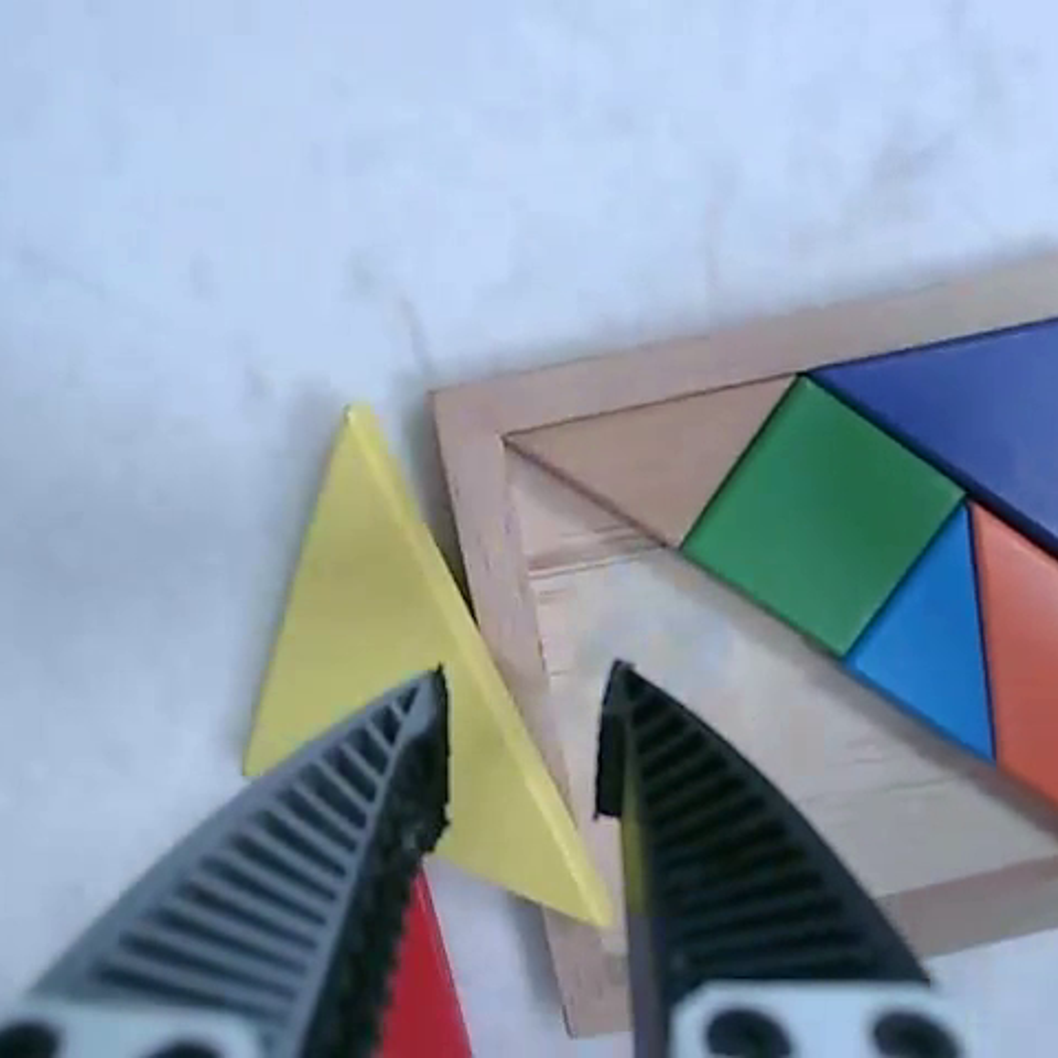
> If the photo were rotated 90 degrees clockwise, which would be further left: the yellow triangle @ x=386, y=640 or the dark blue triangle @ x=1003, y=430?
the yellow triangle
> If a sheet slid horizontally across the camera's lens and covered the yellow triangle @ x=386, y=640 before the light blue triangle @ x=926, y=640, which side did it come in from, left or right?
left
> If the column index for the yellow triangle @ x=386, y=640 were accidentally copied from the light blue triangle @ x=926, y=640, would it be too small or too large, with columns numbered left to right?
too large
> A hand reaching in from which edge of the photo is less likely to knock the green square, left or right?
left
> If the image were flipped left-to-right, on which side of the wood-coloured triangle @ x=651, y=452 would the green square be, right or left?
left
> If this photo were flipped top-to-bottom, on which side of centre would the square wooden tray @ x=772, y=355 be: right or left?
right
